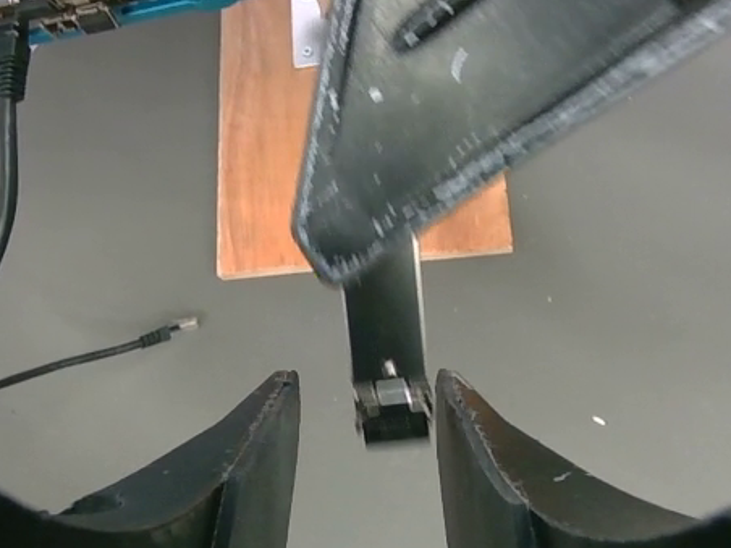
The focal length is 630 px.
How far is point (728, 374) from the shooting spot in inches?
16.46

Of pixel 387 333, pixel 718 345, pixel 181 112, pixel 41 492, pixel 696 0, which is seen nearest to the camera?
pixel 696 0

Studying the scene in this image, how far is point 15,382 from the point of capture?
497 mm

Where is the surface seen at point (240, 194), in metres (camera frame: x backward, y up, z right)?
(-0.503, 0.062, -0.099)

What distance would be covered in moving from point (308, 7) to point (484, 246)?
0.257m

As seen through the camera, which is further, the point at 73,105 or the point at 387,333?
the point at 73,105

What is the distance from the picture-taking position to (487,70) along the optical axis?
9.3 centimetres

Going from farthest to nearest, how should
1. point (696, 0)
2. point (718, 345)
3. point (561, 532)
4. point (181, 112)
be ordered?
1. point (181, 112)
2. point (718, 345)
3. point (696, 0)
4. point (561, 532)

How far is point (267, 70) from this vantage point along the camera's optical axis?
0.531 m

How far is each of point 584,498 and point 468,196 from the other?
0.149 ft

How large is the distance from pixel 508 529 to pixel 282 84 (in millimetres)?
497

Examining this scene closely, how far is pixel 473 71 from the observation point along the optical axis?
0.305 ft

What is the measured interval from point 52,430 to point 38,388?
0.037 m

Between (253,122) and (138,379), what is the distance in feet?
0.735

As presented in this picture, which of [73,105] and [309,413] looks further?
[73,105]

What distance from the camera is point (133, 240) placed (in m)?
0.516

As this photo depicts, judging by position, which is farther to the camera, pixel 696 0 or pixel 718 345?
pixel 718 345

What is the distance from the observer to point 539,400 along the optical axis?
1.416 feet

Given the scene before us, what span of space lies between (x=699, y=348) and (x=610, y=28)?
1.298 feet

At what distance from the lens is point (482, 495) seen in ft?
0.284

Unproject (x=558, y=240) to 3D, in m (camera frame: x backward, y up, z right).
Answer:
(-0.462, 0.024, 0.140)

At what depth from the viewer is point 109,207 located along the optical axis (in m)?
0.529

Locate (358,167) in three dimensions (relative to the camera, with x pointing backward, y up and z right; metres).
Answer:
(-0.097, 0.016, -0.001)
